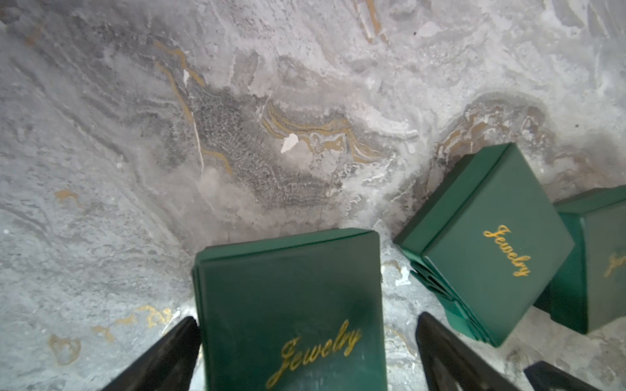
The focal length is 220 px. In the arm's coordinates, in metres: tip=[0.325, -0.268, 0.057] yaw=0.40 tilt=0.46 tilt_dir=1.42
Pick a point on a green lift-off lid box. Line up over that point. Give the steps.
Green lift-off lid box: at (290, 300)
Spot straight below the gripper: (307, 324)
Offset right in the image ≈ -0.008 m
Offset up in the image ≈ 0.012 m
Image right, in the arm's axes = (cos(yaw), sin(yaw)) = (cos(0.40), sin(0.40)) = (0.921, 0.389)
Image up, in the arm's axes = (-sin(yaw), cos(yaw)) = (-0.389, 0.921)
Move = offset right · image right + offset up · image up = -0.008 · (0.921, 0.389) + 0.012 · (-0.389, 0.921) = (-0.012, 0.008) m
Goal = tip + move = (0.325, -0.268) + (-0.012, 0.008) = (0.313, -0.260) m
Distance to move = √((-0.012)² + 0.008²) = 0.014 m
Lined up before moving (within 0.02 m)? 0.014 < 0.02, so yes
